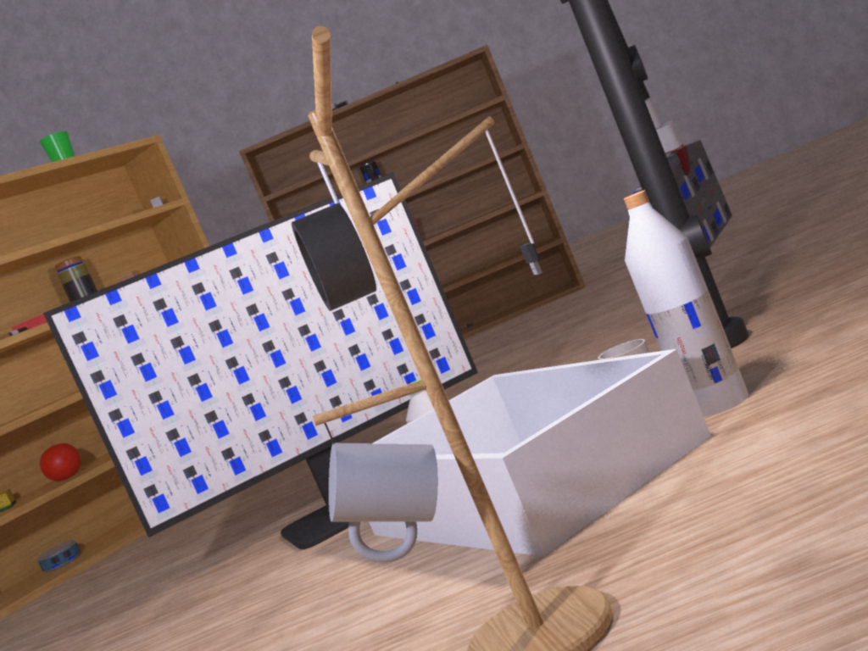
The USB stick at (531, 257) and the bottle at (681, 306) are 0.5 m apart.
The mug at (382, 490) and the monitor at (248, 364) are 0.8 m apart.
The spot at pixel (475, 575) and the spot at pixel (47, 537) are 1.4 m apart.
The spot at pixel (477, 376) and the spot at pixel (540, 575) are 1.3 m apart.
